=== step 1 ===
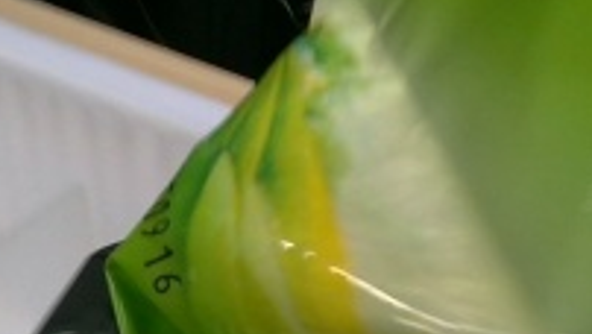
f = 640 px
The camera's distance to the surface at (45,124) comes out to 9.0 inches.
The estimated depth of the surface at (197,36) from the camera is 57.3 inches.
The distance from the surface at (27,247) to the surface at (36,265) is 0.4 inches.
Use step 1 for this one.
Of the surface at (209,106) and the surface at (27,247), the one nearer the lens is the surface at (27,247).
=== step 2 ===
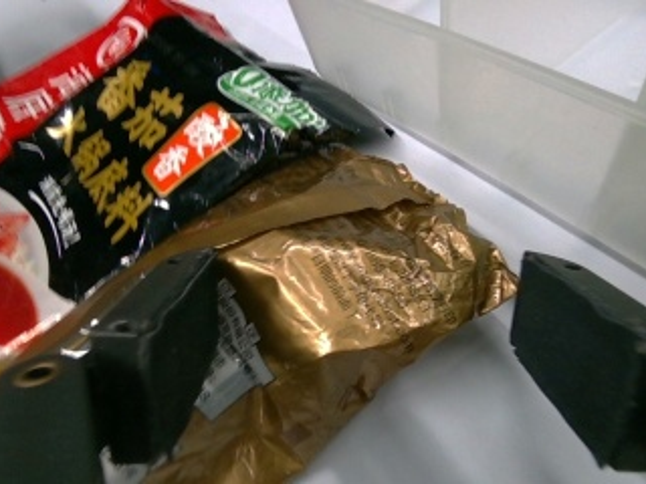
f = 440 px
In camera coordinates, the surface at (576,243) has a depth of 4.9 inches.
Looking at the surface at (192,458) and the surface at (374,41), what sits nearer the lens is the surface at (192,458).
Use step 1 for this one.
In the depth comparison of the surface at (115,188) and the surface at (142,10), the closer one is the surface at (115,188).
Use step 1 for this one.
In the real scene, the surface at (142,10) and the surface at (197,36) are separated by 5.6 inches, point to point.
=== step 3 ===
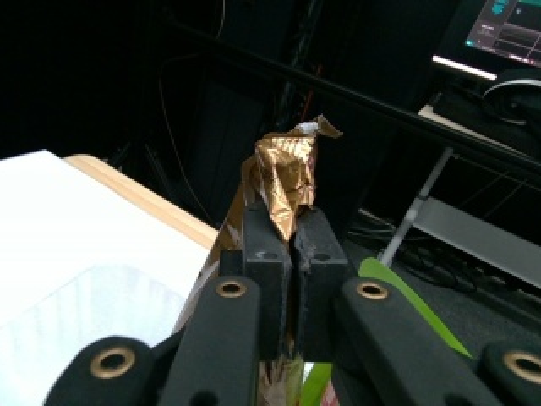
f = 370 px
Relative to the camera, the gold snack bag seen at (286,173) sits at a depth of 3.7 inches.
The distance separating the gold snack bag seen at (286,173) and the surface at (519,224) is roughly 67.7 inches.
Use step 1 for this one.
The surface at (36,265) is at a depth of 10.1 inches.
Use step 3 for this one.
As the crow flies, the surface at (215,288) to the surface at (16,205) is 16.8 inches.
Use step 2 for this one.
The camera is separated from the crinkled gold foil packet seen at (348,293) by 3.9 inches.
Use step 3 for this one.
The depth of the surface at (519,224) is 59.4 inches.
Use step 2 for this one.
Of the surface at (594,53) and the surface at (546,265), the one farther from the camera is the surface at (594,53).
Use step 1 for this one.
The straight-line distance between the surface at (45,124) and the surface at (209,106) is 6.0 inches.
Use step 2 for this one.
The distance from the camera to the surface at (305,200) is 4.5 inches.
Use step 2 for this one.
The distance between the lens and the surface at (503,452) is 4.0 inches.
